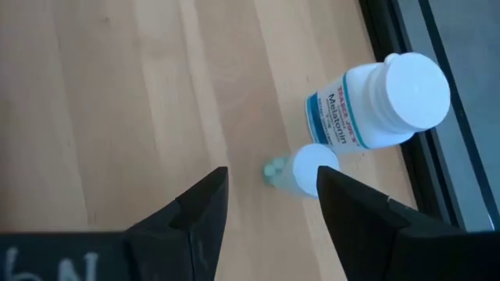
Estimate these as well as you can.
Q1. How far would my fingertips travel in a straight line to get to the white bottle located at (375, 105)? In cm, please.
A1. ~6.6 centimetres

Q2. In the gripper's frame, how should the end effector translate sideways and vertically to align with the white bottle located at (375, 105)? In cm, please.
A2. 5.3 centimetres to the right, then 2.6 centimetres up

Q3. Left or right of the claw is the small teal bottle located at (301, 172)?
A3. right

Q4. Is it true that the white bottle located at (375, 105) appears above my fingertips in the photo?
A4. yes

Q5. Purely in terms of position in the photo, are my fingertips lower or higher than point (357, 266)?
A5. higher

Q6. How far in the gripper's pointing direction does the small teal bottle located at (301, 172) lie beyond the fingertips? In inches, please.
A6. ~0.7 inches

